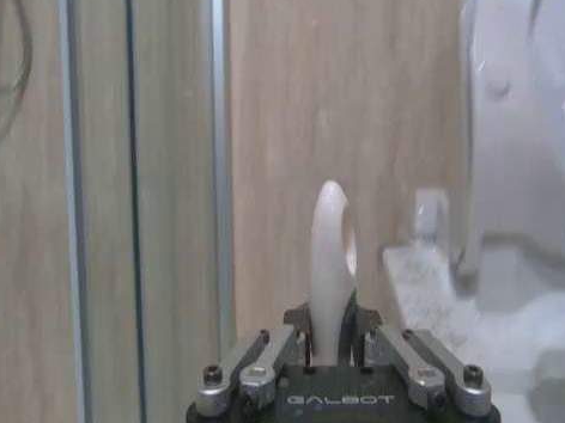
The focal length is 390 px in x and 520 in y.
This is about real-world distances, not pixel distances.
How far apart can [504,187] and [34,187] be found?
3.103 ft

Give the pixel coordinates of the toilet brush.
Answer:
[332, 249]

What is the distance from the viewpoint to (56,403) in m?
0.93

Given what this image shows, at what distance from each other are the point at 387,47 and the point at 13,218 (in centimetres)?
87.6

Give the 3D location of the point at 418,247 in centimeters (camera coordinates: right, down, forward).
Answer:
(23.2, 4.7, 65.1)

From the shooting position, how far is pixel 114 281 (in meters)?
0.47

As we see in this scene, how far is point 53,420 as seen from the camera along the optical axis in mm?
929

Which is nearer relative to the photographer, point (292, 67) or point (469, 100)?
point (469, 100)

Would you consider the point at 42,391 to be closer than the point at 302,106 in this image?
No

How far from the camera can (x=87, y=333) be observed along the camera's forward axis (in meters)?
0.42

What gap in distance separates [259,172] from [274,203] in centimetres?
6.1

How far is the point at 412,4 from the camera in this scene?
2.637ft

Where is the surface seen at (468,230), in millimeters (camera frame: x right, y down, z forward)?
(234, 18, 472)

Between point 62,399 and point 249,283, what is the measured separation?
482 mm

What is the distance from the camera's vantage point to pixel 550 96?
21.01 inches

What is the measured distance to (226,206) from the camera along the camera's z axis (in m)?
0.84

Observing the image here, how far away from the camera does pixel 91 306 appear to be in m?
0.42
